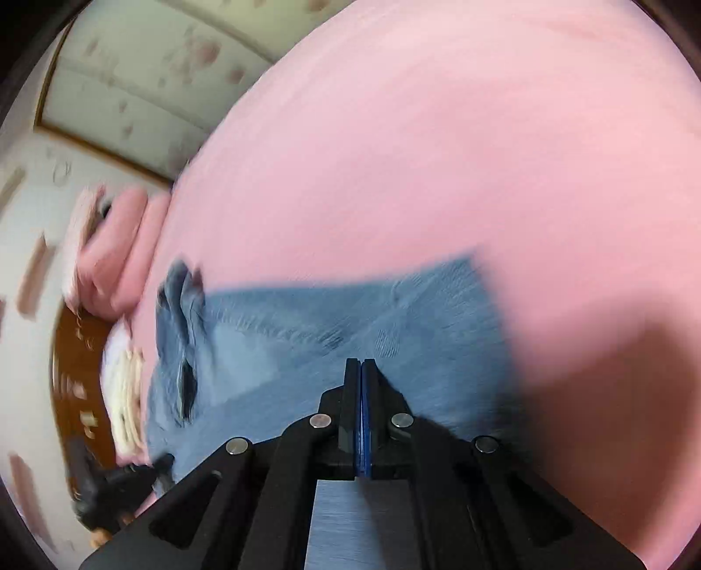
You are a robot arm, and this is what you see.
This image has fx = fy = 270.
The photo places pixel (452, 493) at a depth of four centimetres.
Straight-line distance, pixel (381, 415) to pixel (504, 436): four centimetres.
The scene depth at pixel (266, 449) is seven centimetres.
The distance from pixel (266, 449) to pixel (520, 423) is eight centimetres.
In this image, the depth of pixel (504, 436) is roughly seven centimetres.
